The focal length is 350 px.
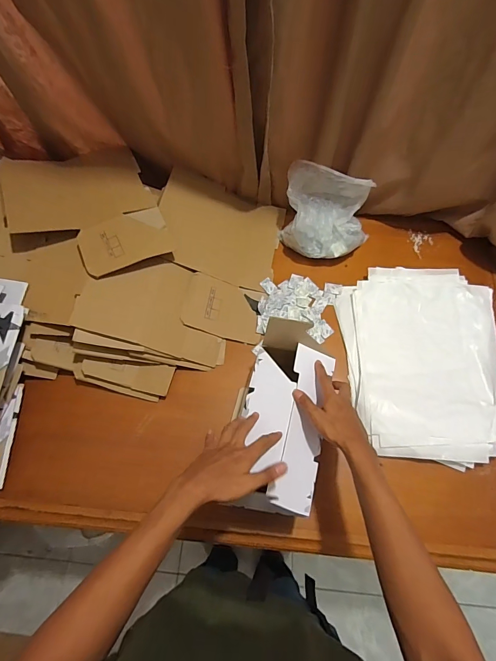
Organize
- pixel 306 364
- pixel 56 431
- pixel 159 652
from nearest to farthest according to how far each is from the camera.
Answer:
pixel 159 652, pixel 306 364, pixel 56 431

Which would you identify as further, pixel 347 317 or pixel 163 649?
pixel 347 317

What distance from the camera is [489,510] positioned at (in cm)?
66.3

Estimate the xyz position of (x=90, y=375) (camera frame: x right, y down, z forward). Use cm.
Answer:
(-33.3, 9.5, 74.5)

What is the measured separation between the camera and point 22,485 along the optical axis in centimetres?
70.3

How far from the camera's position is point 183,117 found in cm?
74.7

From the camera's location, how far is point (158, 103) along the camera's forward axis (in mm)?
719

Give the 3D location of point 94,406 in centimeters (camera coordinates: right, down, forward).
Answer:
(-32.7, 16.3, 74.9)

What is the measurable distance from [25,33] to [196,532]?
98.1 centimetres

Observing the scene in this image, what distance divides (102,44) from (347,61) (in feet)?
1.431

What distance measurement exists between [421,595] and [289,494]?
8.51 inches

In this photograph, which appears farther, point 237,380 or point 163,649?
point 237,380

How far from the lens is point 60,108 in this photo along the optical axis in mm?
797

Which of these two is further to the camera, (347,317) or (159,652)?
(347,317)

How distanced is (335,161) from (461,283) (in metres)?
0.406

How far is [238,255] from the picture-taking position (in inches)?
33.86

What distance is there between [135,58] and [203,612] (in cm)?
85.6

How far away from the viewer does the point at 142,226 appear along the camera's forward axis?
0.782m

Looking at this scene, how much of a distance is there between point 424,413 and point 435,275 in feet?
1.124

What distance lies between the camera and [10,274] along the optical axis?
31.09 inches

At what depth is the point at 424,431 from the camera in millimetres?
689

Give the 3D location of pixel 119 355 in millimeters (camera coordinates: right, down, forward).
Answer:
(-268, 52, 734)

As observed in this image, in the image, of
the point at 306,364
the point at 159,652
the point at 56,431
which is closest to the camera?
the point at 159,652
